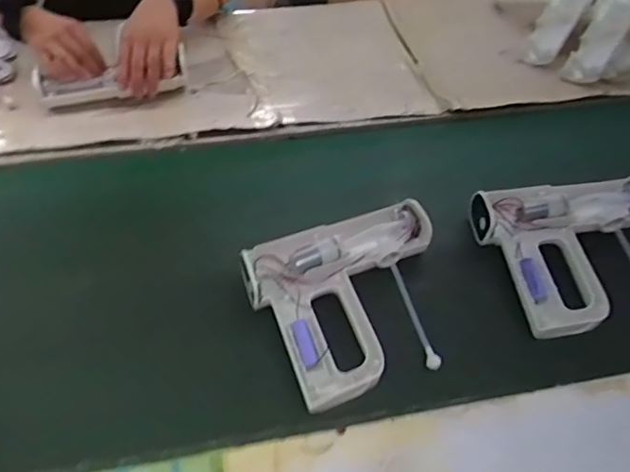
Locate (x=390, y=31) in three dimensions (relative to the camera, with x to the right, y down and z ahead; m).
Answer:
(0.136, -0.370, 0.969)

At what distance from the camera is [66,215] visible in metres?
0.685

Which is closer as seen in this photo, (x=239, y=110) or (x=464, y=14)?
(x=239, y=110)

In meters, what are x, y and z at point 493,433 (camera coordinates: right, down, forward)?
(0.155, 0.172, 0.470)

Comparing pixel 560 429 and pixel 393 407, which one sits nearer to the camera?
pixel 560 429

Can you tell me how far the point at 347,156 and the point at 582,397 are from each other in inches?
17.10

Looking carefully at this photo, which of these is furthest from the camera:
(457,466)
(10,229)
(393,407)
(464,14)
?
(464,14)

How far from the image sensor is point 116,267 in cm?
71.0

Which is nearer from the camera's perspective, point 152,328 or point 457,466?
point 457,466

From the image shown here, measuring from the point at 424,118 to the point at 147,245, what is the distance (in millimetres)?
427

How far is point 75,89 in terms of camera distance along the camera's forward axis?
0.772m

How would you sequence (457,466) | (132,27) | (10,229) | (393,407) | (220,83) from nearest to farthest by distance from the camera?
(457,466) < (393,407) < (10,229) < (132,27) < (220,83)

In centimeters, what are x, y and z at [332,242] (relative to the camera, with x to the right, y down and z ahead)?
(1.9, 0.7, 58.5)

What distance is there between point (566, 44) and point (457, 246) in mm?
410

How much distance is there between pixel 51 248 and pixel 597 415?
650 millimetres

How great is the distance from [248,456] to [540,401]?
26.9 centimetres

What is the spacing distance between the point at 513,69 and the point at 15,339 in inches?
33.17

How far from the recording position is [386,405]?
1.934 ft

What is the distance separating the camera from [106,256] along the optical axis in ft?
2.314

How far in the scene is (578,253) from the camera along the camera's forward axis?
1.995ft

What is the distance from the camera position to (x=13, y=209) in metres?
0.672

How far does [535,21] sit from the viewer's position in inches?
36.23

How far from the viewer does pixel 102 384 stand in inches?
28.34
